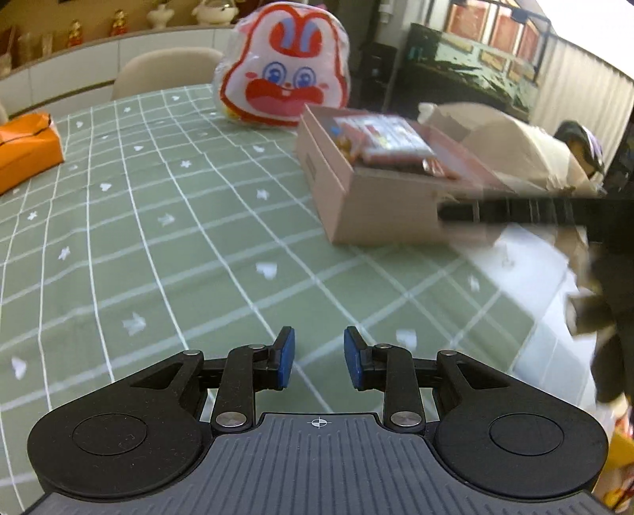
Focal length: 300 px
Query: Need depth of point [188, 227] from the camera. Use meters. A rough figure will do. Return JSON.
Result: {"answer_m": 0.23}
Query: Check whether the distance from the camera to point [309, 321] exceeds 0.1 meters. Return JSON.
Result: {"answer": true}
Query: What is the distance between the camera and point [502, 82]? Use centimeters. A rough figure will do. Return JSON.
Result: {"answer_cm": 143}
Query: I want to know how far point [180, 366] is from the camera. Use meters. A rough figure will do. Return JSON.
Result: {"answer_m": 0.08}
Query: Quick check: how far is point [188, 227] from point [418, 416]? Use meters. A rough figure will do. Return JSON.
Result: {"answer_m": 0.23}
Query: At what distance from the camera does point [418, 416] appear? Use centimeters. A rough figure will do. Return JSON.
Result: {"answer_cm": 6}
